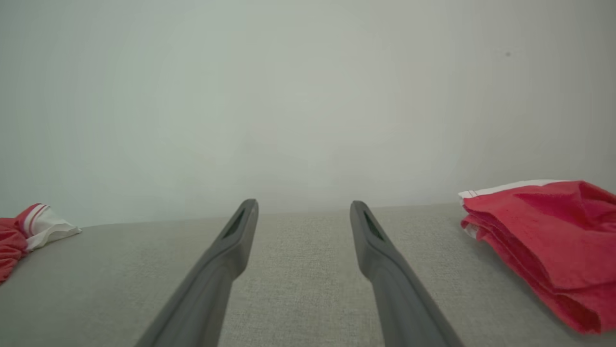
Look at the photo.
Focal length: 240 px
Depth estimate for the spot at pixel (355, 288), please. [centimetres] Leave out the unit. 21.1
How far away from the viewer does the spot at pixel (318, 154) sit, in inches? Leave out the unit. 20.8
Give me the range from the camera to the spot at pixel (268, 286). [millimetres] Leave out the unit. 227
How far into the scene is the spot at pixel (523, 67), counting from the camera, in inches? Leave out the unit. 15.6
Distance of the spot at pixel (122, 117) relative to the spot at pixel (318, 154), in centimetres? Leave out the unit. 49.1
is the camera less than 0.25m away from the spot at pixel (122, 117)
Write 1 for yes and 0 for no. 0
